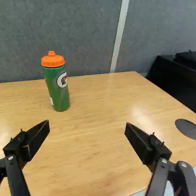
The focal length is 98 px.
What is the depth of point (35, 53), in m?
0.532
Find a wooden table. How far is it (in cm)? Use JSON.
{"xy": [92, 142], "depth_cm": 30.4}
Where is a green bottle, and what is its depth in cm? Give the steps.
Location: (58, 90)
Opposite edges: (51, 50), (60, 111)
Apparent size = sqrt((60 - 51)^2 + (111 - 50)^2) = 62 px
Actual size ≈ 21.8 cm
Depth = focal length * actual size / apparent size = 98 * 21.8 / 62 = 34.5 cm
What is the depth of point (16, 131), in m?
0.326
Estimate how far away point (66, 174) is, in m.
0.241
